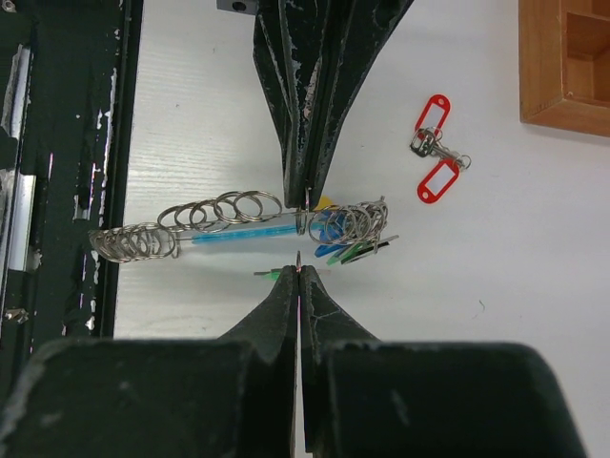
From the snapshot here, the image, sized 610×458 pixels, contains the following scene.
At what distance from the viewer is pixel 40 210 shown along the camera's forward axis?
0.883 feet

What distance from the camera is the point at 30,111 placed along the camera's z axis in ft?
0.900

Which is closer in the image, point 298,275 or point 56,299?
point 298,275

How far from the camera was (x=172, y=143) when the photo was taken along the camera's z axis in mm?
296

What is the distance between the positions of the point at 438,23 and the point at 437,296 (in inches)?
10.36

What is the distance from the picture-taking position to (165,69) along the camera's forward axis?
30.2 cm

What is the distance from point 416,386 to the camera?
3.1 centimetres

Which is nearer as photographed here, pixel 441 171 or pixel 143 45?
pixel 143 45

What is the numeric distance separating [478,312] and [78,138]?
1.185 ft

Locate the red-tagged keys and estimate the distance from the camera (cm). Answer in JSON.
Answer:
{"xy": [434, 154], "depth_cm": 34.0}

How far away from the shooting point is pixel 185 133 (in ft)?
0.981

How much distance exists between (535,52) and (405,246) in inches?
9.11

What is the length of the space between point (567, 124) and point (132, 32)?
1.335 ft

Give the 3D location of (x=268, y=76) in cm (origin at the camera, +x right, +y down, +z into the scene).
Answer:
(-1.6, -6.8, 16.5)

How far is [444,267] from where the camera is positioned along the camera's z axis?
330mm

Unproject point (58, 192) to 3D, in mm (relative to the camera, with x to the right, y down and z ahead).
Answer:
(-182, -28, 273)

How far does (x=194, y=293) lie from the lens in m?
0.286

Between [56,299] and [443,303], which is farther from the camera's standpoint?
[443,303]
